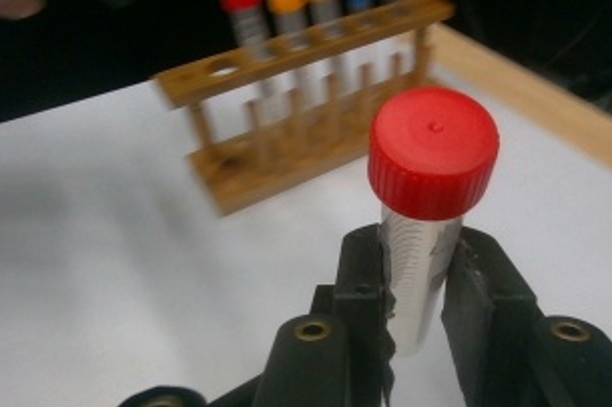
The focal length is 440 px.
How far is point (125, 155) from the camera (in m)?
0.37
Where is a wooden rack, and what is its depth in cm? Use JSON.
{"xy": [253, 165], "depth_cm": 33.8}
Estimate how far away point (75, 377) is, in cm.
24.6
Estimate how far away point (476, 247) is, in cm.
9.1
